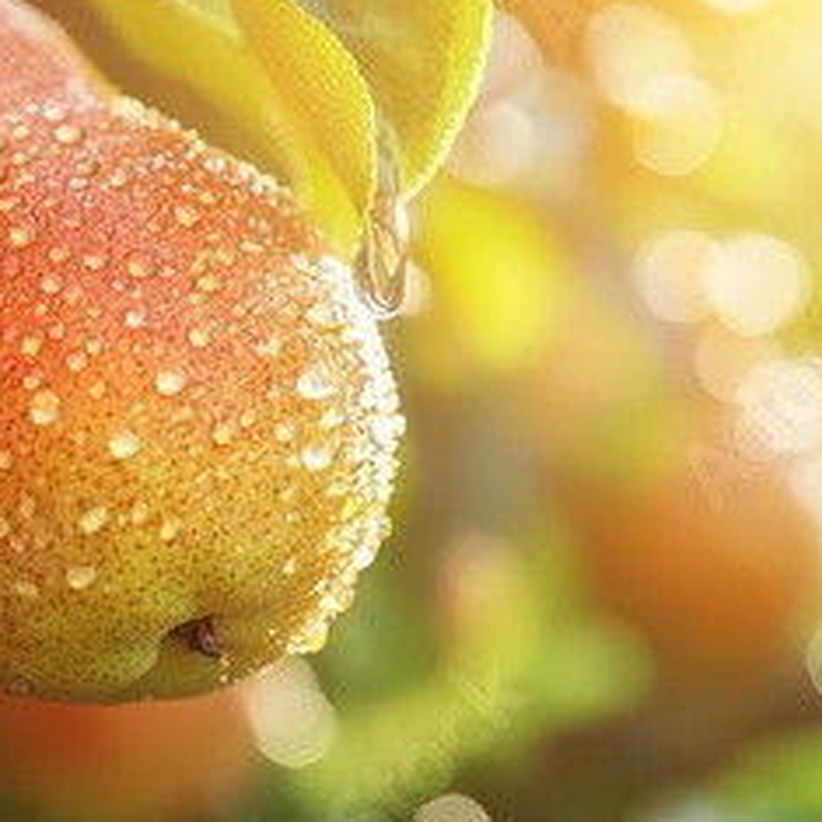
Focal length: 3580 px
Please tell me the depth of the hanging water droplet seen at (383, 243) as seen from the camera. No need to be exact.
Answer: 43 cm
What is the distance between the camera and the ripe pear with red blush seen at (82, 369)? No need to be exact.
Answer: 40 cm
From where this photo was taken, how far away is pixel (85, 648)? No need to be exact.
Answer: 41 cm
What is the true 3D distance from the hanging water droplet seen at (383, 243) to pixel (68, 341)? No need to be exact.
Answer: 5 cm
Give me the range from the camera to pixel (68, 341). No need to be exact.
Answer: 40 cm
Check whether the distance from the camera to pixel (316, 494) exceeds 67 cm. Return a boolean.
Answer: false
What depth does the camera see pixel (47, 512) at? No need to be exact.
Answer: 40 cm
